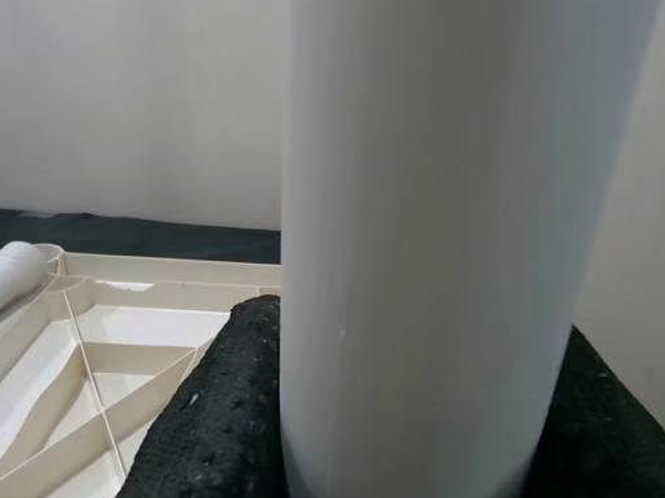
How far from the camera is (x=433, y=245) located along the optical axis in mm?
58

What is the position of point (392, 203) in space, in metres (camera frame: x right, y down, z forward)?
(0.006, -0.005, 0.058)

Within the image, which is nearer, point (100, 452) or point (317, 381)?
point (317, 381)

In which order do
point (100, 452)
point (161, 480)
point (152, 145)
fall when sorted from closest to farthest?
point (161, 480) → point (100, 452) → point (152, 145)

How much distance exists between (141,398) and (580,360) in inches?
15.22

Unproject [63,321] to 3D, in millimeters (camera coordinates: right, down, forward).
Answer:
(-237, 64, 476)

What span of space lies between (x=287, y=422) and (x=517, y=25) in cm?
4.8

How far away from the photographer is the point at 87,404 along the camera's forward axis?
418 mm

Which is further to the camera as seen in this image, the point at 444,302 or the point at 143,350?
the point at 143,350

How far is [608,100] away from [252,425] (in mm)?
52

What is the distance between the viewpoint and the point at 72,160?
0.757m

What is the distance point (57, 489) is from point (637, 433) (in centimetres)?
36.4

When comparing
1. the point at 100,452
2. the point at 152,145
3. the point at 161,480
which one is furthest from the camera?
the point at 152,145

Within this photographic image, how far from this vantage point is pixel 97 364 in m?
0.456

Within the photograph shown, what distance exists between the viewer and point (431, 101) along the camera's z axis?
0.054m

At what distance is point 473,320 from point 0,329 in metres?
0.486

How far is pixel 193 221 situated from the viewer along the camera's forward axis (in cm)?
76.7

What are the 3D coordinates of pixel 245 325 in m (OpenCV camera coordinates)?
(-0.012, 0.011, 0.077)

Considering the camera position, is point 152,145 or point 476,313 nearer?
point 476,313

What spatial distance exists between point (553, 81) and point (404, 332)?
0.029 m

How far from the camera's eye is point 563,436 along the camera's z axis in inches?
2.34

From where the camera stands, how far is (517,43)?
0.051m

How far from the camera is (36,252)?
0.527 meters
